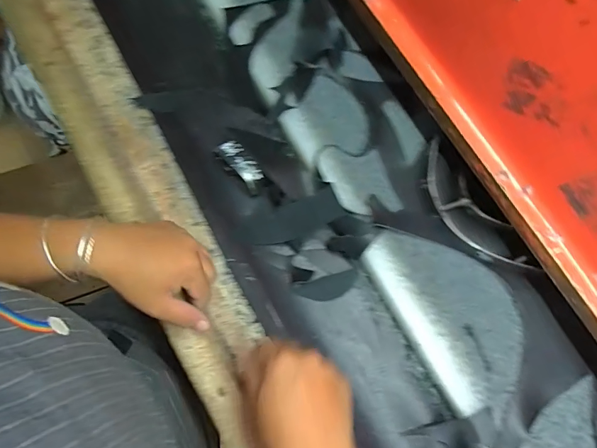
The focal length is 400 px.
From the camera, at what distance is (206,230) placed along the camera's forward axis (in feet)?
1.570

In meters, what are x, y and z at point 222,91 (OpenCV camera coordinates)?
(-0.102, -0.177, 0.536)

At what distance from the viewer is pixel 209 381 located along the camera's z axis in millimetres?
404

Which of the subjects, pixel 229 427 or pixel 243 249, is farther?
pixel 243 249

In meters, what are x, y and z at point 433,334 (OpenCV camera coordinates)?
(0.151, 0.124, 0.448)

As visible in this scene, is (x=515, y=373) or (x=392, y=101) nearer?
(x=515, y=373)

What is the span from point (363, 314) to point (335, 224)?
11.4 cm

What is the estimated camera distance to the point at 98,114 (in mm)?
491

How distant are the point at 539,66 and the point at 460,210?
17.4 cm

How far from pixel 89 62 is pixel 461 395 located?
59.1cm

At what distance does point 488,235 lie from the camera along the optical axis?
0.469m

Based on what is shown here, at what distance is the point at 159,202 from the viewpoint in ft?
1.572

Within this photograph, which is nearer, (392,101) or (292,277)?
(292,277)

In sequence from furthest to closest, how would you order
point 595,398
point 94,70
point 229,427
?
point 94,70
point 595,398
point 229,427

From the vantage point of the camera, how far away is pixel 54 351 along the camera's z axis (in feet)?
0.817

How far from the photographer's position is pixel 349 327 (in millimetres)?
476

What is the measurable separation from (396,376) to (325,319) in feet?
0.344

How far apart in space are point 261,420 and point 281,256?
21.4cm

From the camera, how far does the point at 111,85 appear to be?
0.501 meters

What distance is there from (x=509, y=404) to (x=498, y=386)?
0.065 feet

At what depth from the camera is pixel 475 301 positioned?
18.00 inches

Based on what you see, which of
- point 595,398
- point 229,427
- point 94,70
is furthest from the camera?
point 94,70

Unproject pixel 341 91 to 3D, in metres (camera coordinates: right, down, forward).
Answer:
(0.055, -0.169, 0.510)
